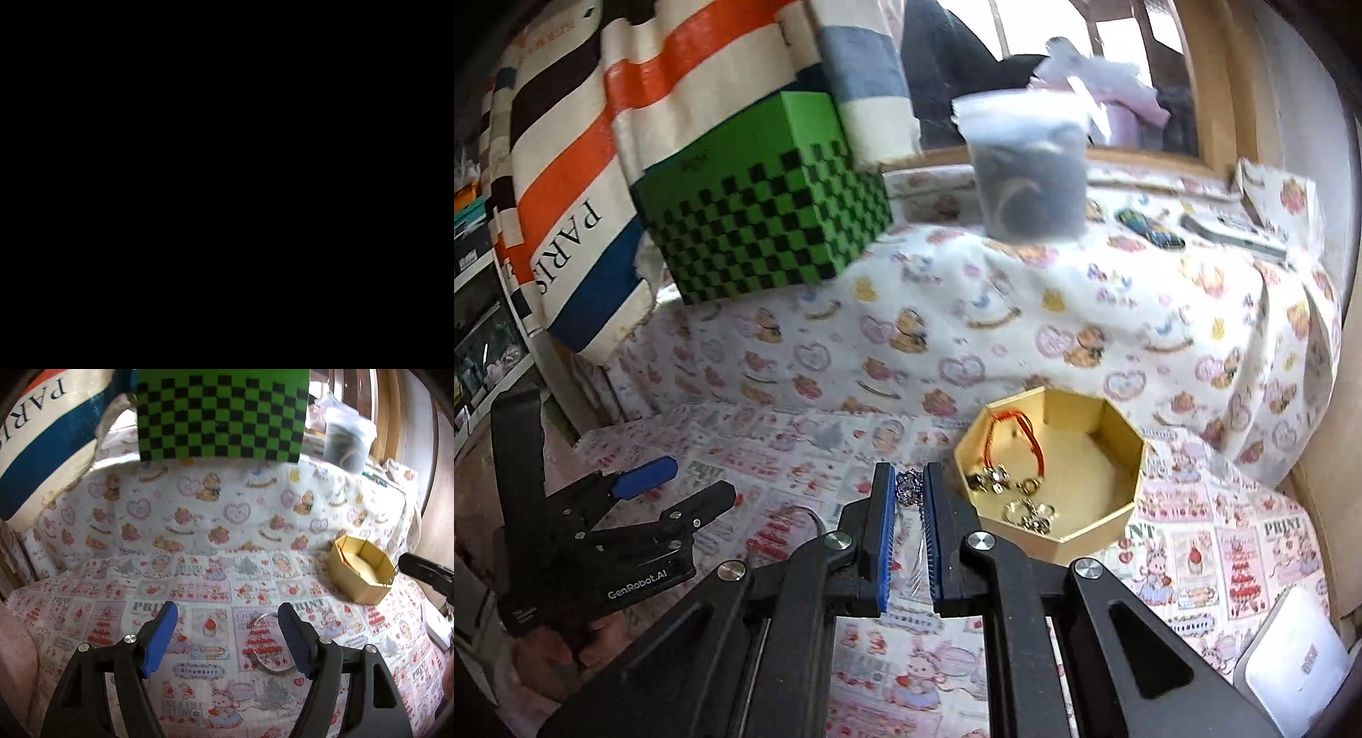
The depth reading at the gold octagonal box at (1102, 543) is 16.5 centimetres.
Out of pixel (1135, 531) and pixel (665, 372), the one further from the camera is pixel (665, 372).
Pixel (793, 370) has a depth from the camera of 31.9 centimetres.
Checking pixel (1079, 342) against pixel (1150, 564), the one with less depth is pixel (1150, 564).
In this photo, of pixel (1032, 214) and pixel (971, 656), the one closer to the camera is pixel (971, 656).
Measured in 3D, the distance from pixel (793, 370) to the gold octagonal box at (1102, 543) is 29.0 centimetres.
